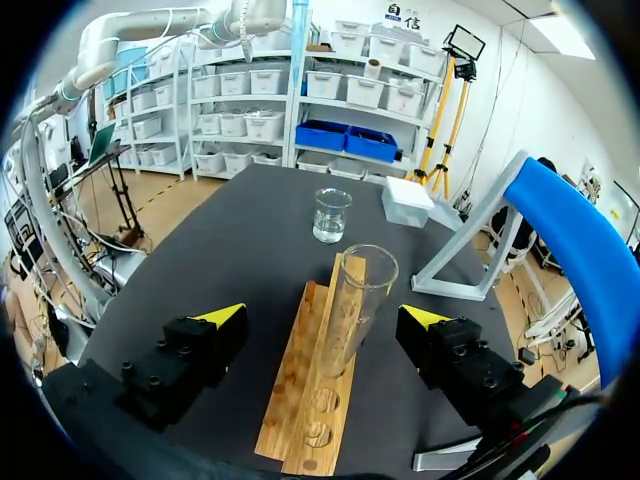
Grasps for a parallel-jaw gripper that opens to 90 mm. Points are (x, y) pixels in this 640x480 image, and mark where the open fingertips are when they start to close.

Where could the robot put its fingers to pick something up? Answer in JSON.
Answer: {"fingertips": [[308, 208], [353, 215]]}

